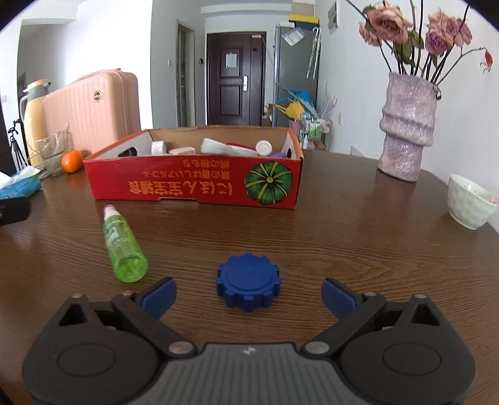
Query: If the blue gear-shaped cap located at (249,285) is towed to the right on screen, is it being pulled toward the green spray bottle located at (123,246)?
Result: no
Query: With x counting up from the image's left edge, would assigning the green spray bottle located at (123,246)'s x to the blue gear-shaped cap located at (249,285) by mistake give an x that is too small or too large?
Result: too small
